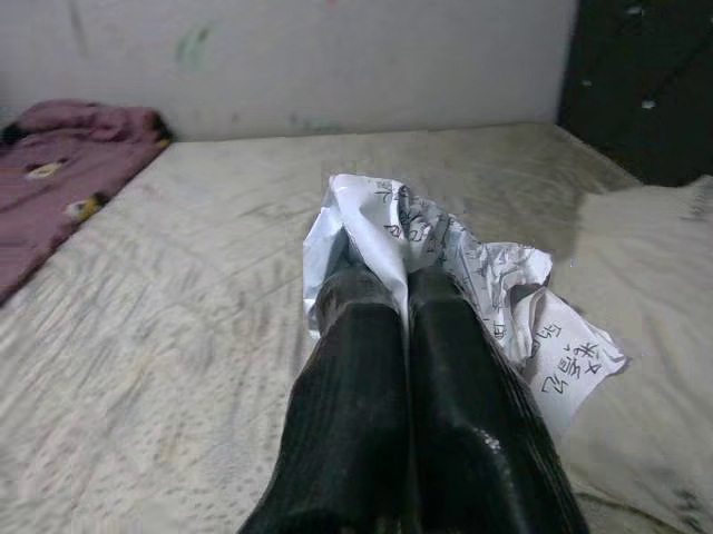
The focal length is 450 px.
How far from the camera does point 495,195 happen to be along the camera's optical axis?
1.011m

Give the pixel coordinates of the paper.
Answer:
(446, 261)

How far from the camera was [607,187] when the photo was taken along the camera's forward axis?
1027 mm

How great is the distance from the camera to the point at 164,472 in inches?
19.14

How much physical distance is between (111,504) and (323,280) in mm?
499

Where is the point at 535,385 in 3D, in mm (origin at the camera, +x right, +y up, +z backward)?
(42, -29, -107)

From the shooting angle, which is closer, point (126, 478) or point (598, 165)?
point (126, 478)

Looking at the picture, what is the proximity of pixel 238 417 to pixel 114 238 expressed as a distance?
22.41 inches

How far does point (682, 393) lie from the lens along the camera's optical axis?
0.398 metres

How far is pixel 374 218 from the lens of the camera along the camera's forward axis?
0.101 m

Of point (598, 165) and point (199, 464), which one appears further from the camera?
point (598, 165)

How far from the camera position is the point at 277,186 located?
3.596 feet

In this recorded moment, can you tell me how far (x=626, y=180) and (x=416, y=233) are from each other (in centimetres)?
114.0

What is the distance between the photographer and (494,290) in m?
0.112

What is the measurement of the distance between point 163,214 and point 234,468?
2.228 ft

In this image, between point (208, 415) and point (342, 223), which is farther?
point (208, 415)

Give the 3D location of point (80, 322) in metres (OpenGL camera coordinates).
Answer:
(-0.429, -0.092, -0.703)

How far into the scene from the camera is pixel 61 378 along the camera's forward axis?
1.992 feet
